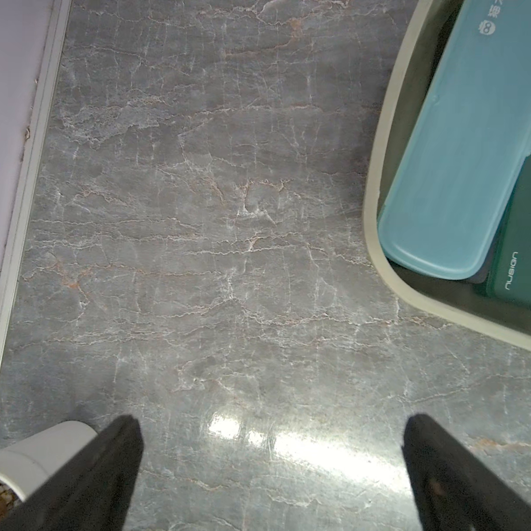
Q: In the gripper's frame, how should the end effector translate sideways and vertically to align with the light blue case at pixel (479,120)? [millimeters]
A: right 148mm, up 77mm
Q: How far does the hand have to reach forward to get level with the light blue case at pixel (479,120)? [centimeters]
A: about 16.4cm
